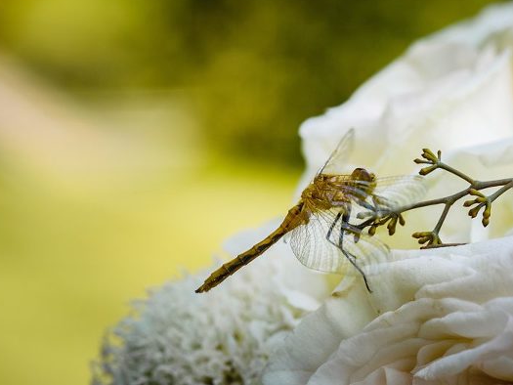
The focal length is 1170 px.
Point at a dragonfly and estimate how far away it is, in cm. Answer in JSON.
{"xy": [333, 219], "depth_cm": 19.5}
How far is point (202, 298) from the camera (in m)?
0.222
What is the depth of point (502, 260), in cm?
16.9
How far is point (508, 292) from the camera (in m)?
0.169
